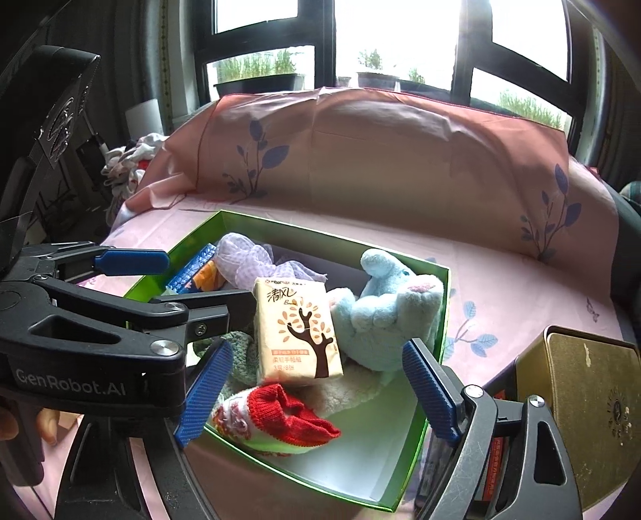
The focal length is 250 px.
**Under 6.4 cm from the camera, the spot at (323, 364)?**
Nope

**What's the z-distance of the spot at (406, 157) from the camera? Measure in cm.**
36.2 cm

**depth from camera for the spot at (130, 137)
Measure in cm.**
72.7 cm

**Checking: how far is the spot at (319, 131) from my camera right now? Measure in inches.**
15.2 in

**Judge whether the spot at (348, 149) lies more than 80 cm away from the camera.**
Nope

